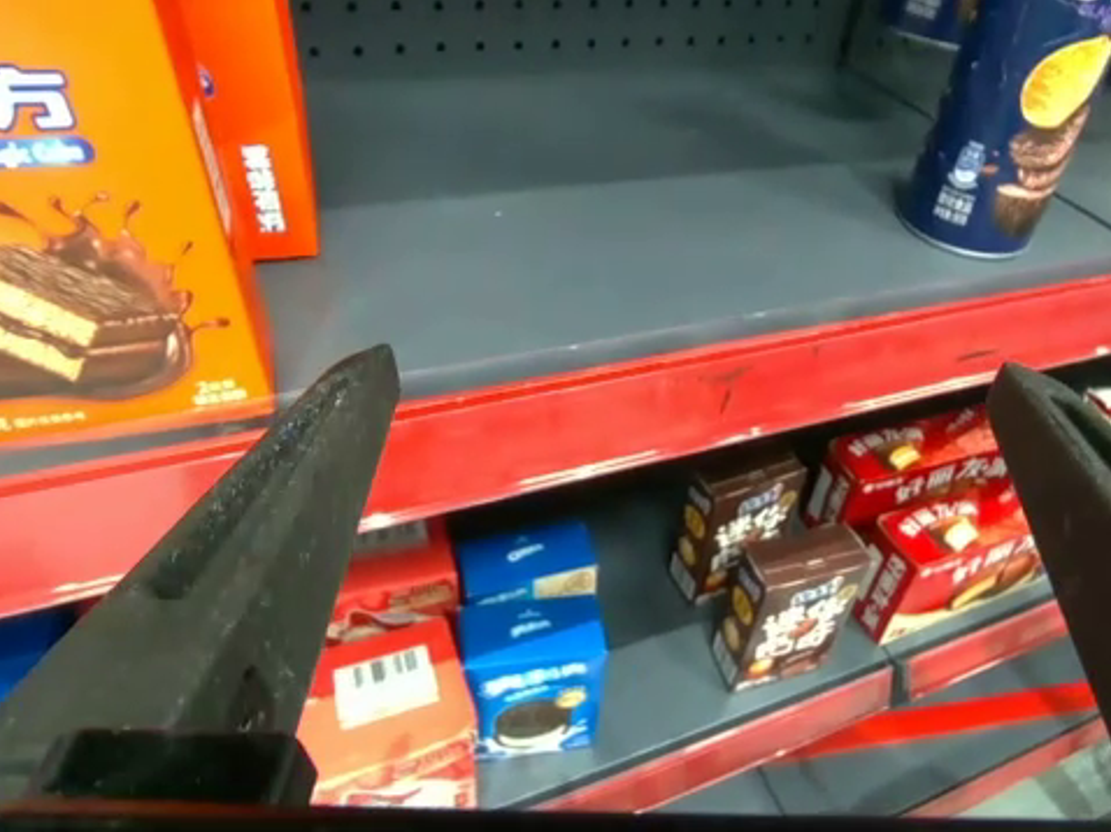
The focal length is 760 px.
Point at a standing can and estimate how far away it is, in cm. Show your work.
Location: (1000, 147)
Edge pixels: (948, 83), (1079, 139)
Size in the image = √((1079 − 948)² + (139 − 83)²) = 142 px
True size ≈ 6.4 cm
Depth = focal length × true size ÷ size in the image = 760 × 6.4 ÷ 142 = 34.3 cm
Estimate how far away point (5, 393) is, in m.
0.208
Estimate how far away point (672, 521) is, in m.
0.763
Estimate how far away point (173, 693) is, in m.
0.067
